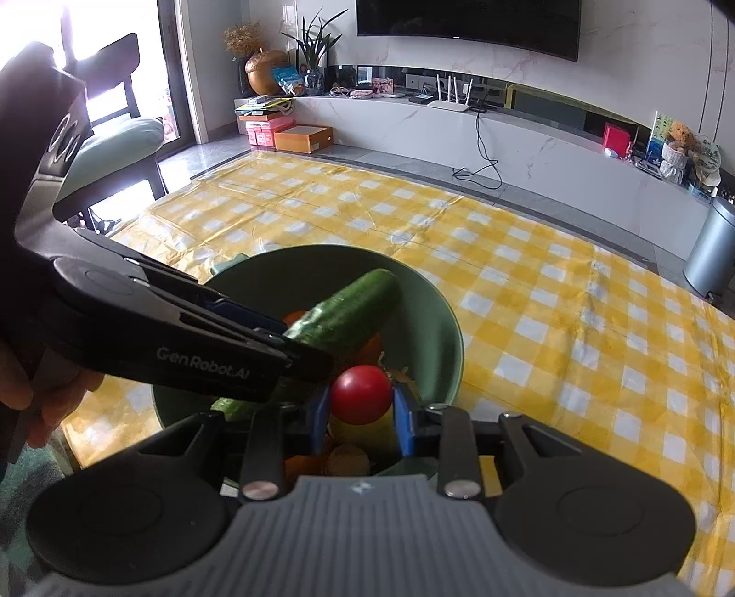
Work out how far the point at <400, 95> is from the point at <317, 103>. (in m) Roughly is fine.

0.51 m

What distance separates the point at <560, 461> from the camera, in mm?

59 mm

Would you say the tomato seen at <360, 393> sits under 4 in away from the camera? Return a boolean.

False

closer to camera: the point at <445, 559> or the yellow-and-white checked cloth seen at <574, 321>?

The point at <445, 559>

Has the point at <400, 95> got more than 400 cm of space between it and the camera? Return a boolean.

False

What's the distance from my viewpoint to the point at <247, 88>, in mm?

2064 mm

